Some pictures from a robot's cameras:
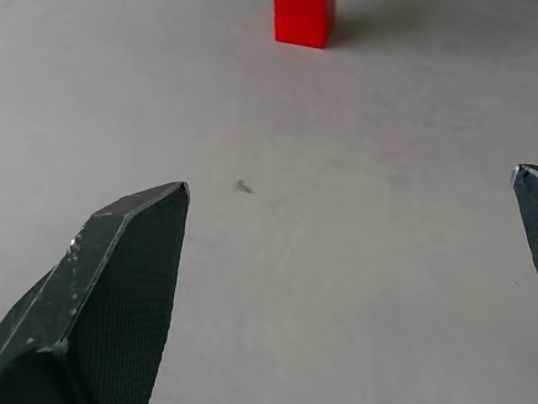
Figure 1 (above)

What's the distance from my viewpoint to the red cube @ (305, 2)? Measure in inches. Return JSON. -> {"result_in": 10.3}
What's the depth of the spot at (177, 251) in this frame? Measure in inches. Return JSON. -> {"result_in": 4.0}
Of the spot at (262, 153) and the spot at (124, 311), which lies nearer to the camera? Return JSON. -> {"result": "spot at (124, 311)"}
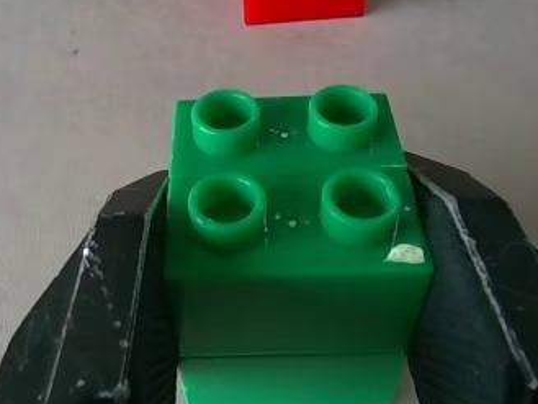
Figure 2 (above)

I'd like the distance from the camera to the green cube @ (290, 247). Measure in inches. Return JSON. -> {"result_in": 3.0}
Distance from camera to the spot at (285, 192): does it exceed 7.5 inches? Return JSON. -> {"result": false}
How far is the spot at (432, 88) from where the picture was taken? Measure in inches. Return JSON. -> {"result_in": 5.5}
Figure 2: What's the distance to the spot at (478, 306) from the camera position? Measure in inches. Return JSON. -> {"result_in": 2.7}
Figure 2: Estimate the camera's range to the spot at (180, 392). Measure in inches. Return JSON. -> {"result_in": 3.7}
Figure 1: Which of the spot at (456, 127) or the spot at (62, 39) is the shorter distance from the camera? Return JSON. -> {"result": "spot at (456, 127)"}
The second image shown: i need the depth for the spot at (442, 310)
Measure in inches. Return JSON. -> {"result_in": 3.0}
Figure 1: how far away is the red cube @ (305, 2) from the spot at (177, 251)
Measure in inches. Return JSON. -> {"result_in": 8.1}
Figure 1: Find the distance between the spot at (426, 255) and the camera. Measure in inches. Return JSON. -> {"result_in": 7.3}
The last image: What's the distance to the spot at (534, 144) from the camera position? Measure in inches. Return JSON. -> {"result_in": 4.9}
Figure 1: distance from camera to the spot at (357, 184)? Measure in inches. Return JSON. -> {"result_in": 8.3}
